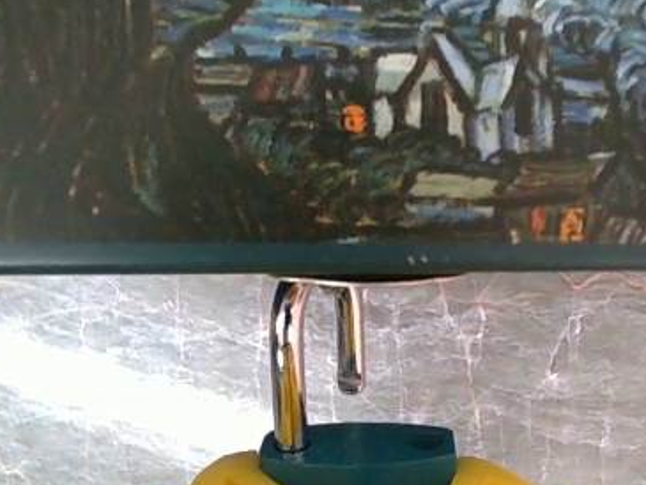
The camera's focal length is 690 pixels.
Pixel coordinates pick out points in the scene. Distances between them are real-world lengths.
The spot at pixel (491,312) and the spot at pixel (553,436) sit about 3.8cm from each other.
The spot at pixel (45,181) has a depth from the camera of 6.6cm.
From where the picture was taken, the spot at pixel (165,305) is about 16.2cm away.
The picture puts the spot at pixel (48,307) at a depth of 16.2cm.
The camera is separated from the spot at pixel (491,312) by 16.4cm.
